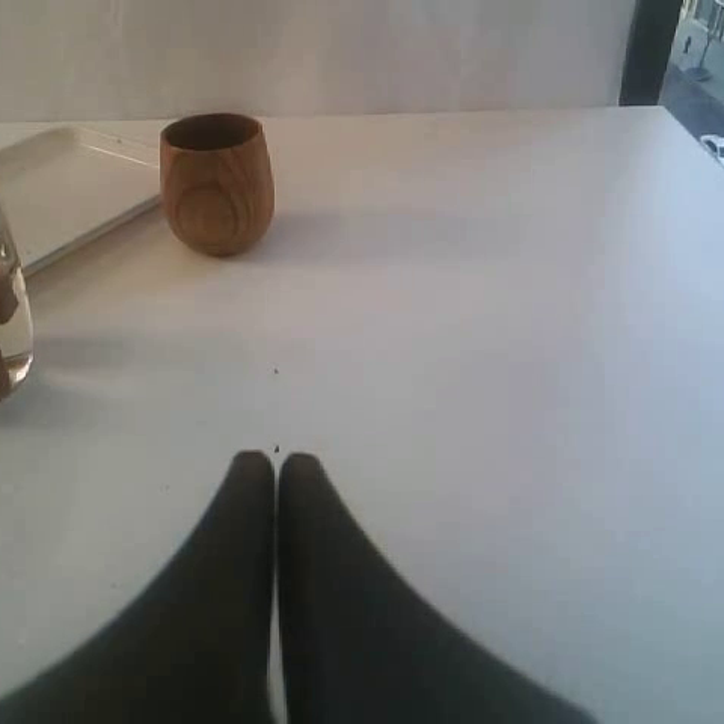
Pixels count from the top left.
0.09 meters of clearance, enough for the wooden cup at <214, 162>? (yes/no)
Yes.
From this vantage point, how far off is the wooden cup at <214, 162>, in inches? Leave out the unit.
17.1
